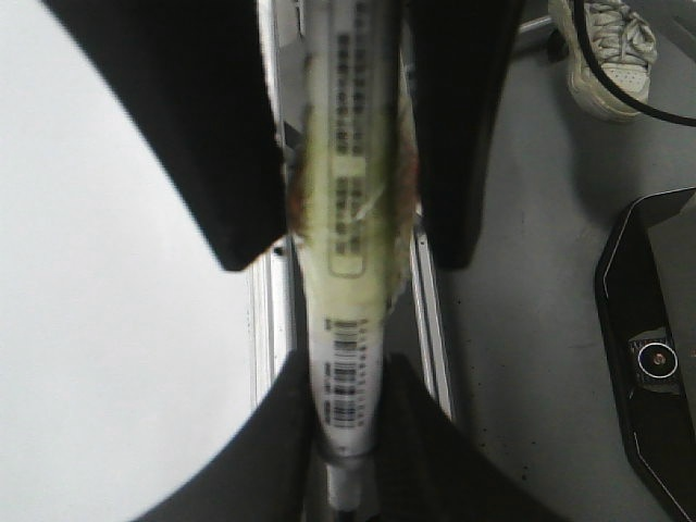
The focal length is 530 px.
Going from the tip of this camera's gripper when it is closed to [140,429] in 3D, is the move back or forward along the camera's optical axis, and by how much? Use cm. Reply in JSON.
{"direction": "forward", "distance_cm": 11.2}

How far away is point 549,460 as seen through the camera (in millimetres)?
942

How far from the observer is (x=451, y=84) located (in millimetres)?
66

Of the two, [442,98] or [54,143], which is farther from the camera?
[54,143]

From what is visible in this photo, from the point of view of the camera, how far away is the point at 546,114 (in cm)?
110.3

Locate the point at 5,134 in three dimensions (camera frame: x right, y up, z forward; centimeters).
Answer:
(-16.1, 4.9, 25.5)

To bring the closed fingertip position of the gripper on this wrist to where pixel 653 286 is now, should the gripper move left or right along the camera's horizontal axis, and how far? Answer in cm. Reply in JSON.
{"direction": "right", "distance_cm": 46.5}

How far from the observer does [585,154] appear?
1051mm

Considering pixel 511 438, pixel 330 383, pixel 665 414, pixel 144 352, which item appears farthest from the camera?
pixel 511 438

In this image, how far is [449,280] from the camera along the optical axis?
1112mm

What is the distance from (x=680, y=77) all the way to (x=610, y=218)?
10.50 inches

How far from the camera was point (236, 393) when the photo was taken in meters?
0.241

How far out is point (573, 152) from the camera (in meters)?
1.062

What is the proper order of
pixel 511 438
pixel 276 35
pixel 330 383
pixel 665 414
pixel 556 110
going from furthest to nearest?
pixel 556 110 > pixel 511 438 > pixel 665 414 > pixel 276 35 > pixel 330 383

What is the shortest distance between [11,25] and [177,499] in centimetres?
29.1

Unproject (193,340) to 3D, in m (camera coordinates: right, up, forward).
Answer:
(-0.071, -0.046, 0.244)

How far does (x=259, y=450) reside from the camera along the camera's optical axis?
0.246 feet

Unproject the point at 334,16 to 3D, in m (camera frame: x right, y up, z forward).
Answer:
(-0.002, 0.029, 0.071)

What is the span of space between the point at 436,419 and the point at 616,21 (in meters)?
0.807

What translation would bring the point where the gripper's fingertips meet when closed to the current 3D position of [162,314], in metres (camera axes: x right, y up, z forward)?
(-0.084, -0.001, 0.129)

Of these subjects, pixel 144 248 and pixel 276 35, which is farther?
pixel 276 35

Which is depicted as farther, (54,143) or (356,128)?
(54,143)

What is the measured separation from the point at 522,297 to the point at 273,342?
867mm

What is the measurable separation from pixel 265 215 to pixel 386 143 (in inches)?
1.11

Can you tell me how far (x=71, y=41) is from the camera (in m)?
0.279

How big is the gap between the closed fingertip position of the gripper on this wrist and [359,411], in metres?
0.022

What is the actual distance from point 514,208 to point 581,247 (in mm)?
146
